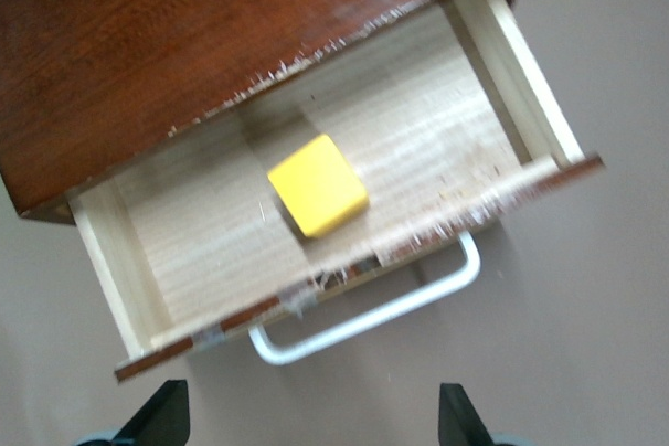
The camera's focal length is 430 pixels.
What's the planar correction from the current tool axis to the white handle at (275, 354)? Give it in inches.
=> Go 1.4 inches to the left and 1.4 inches down.
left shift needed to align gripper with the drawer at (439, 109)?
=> No.
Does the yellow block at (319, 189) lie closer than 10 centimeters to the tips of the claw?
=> No.
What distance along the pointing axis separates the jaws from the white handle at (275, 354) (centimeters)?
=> The white handle at (275, 354): 12.8 centimeters.
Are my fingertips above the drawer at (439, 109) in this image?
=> No.
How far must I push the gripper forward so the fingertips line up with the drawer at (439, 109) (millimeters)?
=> Roughly 175 millimeters ahead of the tips.
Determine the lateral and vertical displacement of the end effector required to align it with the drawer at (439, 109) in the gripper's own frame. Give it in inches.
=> In the end effector's frame, pointing the fingers straight at the drawer at (439, 109) calls for a shift of 3.3 inches to the right and 5.4 inches up.
